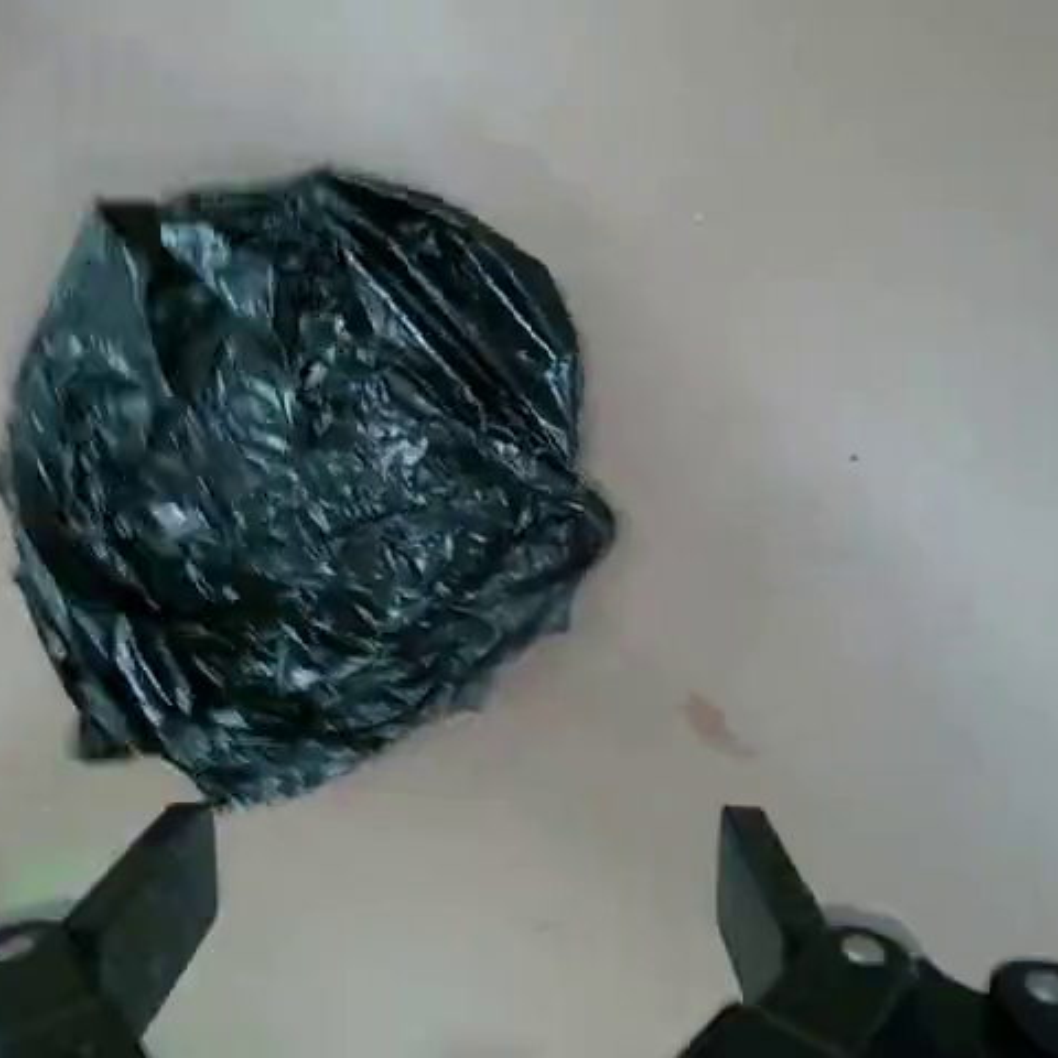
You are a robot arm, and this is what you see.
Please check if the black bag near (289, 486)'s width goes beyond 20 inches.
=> No
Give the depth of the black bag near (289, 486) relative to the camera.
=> I'd say 19.9 inches.
